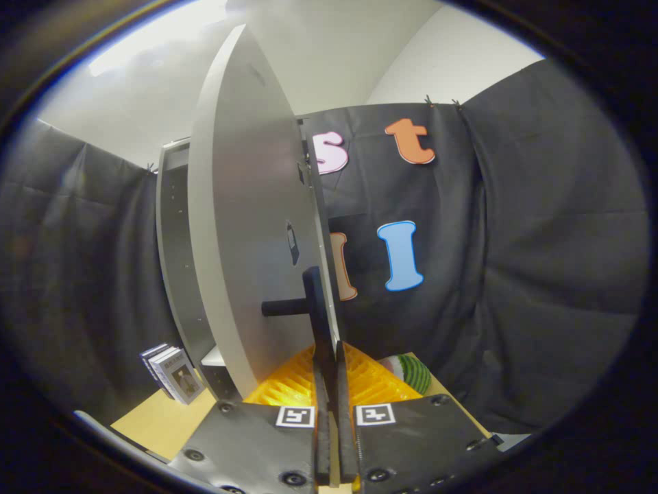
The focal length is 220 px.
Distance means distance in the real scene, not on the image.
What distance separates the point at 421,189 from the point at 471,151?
12.05 inches

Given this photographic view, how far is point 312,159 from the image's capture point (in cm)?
41.0

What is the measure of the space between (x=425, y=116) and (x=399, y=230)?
613mm

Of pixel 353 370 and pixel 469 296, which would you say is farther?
pixel 469 296

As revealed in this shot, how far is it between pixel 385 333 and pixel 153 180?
1.417m

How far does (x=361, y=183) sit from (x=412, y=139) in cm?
31.8

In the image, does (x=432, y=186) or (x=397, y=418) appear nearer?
(x=397, y=418)

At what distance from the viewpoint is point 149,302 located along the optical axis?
0.734 metres

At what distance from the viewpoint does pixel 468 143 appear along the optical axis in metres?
0.706

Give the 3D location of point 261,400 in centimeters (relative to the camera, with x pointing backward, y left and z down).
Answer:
(-7.0, 2.9, 7.4)

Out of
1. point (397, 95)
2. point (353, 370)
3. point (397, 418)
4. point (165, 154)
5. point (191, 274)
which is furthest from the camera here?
point (397, 95)

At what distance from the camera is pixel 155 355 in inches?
19.17

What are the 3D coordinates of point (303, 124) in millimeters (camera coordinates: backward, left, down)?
(-416, 53, -303)

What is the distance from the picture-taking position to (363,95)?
1.941m

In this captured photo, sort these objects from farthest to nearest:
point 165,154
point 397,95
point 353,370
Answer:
point 397,95 → point 165,154 → point 353,370

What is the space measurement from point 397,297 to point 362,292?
0.138 m

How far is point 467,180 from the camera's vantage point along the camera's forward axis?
70.9 cm

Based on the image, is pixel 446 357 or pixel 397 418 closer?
pixel 397 418

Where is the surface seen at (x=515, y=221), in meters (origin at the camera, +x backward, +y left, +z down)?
(-0.571, -0.638, -0.110)

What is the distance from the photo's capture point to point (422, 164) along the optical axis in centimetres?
77.3

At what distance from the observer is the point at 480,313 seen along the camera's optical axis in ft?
2.458

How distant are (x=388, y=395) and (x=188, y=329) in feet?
1.600

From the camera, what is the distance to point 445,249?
0.764 m
